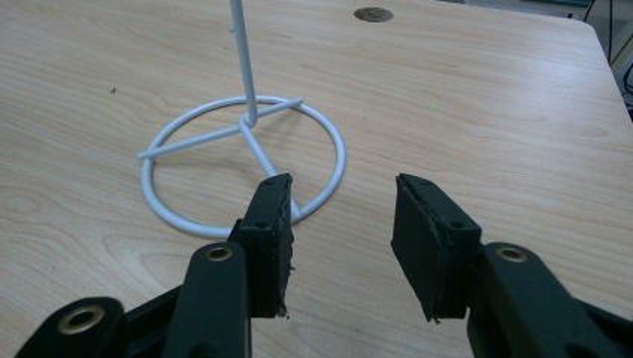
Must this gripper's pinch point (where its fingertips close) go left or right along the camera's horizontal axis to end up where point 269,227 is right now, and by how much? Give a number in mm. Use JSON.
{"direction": "left", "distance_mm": 19}

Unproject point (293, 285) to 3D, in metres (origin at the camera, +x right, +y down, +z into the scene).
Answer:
(-0.011, 0.052, 0.158)

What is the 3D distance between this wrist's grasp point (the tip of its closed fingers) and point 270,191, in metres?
0.030

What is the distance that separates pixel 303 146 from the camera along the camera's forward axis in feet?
0.747

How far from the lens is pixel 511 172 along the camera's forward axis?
8.29 inches

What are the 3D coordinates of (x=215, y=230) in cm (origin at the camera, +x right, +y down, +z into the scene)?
(-5.4, 2.8, 17.6)

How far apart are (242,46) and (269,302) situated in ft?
0.439

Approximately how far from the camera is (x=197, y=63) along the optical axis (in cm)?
31.2

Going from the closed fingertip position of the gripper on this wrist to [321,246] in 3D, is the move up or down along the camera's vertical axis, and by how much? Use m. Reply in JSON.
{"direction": "down", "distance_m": 0.028}

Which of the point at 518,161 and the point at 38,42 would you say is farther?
the point at 38,42

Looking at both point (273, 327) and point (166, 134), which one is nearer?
point (273, 327)

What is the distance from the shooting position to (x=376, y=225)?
182 millimetres

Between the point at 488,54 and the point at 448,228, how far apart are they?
32.3 cm

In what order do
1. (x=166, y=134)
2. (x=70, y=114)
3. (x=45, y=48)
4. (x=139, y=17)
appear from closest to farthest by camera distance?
1. (x=166, y=134)
2. (x=70, y=114)
3. (x=45, y=48)
4. (x=139, y=17)

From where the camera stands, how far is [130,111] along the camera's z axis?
10.17 inches

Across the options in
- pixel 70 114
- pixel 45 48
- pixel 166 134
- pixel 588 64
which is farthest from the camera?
pixel 45 48

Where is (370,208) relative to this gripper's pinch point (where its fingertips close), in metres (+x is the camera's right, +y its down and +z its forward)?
(0.024, 0.008, 0.079)

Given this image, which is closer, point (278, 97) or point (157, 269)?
point (157, 269)

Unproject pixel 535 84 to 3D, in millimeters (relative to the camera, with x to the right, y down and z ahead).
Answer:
(195, -85, 284)

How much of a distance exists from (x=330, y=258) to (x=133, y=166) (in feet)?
0.480

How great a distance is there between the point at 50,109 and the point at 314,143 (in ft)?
0.718

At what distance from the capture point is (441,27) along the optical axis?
1.209ft

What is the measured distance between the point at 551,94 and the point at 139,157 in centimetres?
32.8

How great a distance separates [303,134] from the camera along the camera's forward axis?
0.778 feet

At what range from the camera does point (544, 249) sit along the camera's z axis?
17.1 cm

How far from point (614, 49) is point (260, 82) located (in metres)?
1.469

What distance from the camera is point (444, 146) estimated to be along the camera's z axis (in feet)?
0.749
